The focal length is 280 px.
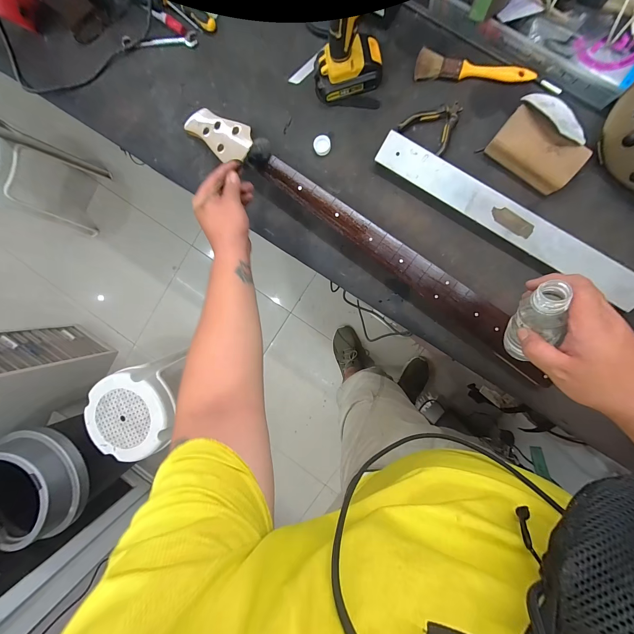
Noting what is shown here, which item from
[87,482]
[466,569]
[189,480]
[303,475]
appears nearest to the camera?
[466,569]

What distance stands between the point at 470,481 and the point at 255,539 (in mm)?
229

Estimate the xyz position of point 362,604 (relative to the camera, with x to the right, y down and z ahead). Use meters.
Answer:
(0.028, 0.177, 0.170)

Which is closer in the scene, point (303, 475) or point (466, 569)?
point (466, 569)

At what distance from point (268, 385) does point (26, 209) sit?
1240 millimetres

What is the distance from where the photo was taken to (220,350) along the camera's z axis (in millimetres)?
361

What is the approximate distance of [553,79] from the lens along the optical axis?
1.483 feet

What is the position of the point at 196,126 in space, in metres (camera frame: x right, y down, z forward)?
(-0.229, -0.362, 0.524)

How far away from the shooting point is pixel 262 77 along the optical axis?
0.53m

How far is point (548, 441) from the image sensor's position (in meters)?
0.88

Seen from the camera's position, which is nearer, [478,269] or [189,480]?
[189,480]

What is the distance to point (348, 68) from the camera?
1.504ft

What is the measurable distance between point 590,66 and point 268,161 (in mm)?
513

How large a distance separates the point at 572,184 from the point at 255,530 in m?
0.66

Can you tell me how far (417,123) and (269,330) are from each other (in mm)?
1014

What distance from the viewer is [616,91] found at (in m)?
0.41

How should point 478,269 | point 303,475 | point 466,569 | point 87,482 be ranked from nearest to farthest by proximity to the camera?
point 466,569, point 478,269, point 87,482, point 303,475

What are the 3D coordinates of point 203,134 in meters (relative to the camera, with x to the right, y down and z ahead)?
(-0.215, -0.346, 0.523)

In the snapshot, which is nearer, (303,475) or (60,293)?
(303,475)

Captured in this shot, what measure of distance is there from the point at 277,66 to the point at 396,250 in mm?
419

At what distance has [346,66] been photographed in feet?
1.50

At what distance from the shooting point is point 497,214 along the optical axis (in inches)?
17.81

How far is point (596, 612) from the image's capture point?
15.3 centimetres
